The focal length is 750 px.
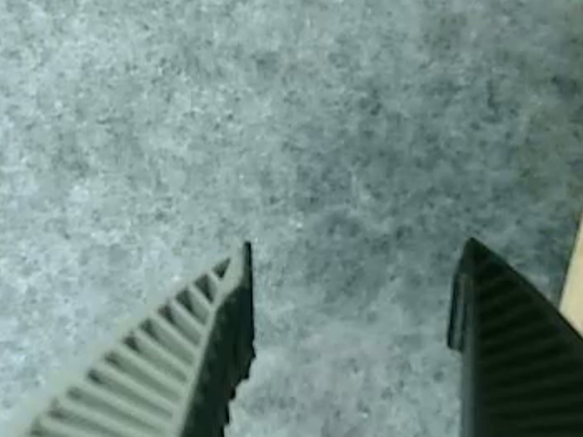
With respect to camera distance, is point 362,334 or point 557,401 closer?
point 557,401

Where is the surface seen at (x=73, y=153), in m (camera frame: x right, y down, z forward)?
(-0.036, -0.011, 0.127)

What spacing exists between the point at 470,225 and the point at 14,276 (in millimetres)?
79

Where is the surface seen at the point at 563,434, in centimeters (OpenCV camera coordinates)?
(3.0, 2.3, 8.4)

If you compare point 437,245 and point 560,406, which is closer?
point 560,406

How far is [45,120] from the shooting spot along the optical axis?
0.127 metres

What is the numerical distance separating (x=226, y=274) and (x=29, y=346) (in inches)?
1.86

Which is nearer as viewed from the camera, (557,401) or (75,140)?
(557,401)

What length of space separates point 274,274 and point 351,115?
30 mm

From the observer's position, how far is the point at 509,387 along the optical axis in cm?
9.2

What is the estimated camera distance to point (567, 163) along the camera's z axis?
11.8 cm

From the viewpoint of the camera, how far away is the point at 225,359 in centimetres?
10.3

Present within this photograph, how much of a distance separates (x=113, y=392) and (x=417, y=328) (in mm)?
55

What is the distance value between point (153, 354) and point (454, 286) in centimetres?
4.7

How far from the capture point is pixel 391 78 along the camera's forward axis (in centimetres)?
11.7

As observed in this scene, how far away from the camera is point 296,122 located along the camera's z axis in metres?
0.121

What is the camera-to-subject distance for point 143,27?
0.120 m

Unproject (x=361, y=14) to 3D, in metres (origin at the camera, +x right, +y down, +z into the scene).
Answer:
(0.011, -0.032, 0.115)

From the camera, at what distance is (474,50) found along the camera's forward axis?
11.5 cm

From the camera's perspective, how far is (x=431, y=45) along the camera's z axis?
0.378 feet

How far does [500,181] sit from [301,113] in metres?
0.034
